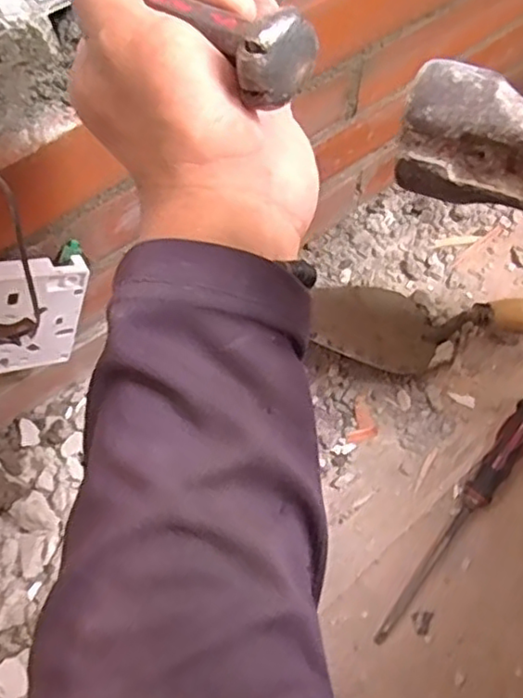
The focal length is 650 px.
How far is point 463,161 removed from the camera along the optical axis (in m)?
0.132

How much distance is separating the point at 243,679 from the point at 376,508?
378 mm

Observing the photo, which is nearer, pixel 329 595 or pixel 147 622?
pixel 147 622

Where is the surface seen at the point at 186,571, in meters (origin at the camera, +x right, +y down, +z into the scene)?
(-0.019, 0.057, 0.181)

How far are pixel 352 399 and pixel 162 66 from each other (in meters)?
0.420

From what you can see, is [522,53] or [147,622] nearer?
[147,622]

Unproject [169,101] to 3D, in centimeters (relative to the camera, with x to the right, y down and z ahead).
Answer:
(-2.6, -7.2, 18.5)

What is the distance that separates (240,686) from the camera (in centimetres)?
18.0

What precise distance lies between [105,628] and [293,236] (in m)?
0.126

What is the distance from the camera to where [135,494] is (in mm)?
183

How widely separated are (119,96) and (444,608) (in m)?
0.452

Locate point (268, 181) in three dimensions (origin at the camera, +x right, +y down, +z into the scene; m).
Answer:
(0.002, -0.055, 0.208)

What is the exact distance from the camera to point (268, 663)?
0.188 meters

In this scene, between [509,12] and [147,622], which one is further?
[509,12]

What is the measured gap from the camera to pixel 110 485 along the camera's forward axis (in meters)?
0.189

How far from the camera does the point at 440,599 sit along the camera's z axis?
1.675ft

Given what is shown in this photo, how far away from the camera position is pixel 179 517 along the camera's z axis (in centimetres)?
18.1

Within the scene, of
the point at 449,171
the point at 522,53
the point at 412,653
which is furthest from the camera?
the point at 522,53

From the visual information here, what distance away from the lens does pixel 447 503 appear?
21.20 inches

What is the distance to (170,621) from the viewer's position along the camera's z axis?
0.581 ft

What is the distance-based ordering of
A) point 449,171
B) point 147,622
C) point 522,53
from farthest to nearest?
1. point 522,53
2. point 147,622
3. point 449,171

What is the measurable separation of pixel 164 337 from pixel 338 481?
0.389 metres

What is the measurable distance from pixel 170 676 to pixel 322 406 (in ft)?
1.336
